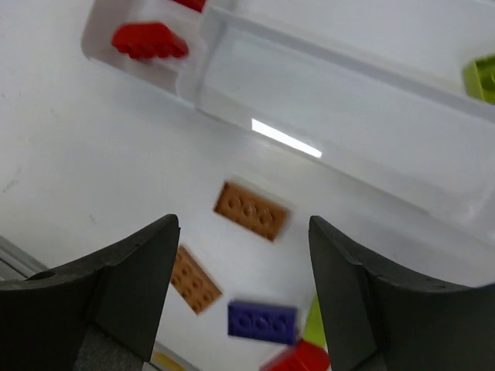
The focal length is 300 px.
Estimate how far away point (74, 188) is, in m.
0.338
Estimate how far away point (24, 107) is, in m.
0.351
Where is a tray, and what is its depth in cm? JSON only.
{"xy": [332, 131], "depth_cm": 25.6}
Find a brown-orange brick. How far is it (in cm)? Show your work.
Pixel: (251, 211)
Opposite edges: (219, 195), (282, 226)
Apparent size = √((282 - 219)² + (226 - 195)²) = 70 px
True size ≈ 6.5 cm
Distance = focal length · true size / apparent size = 300 · 6.5 / 70 = 27.9 cm
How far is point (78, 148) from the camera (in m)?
0.333
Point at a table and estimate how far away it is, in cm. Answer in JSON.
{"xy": [86, 148], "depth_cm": 33.0}
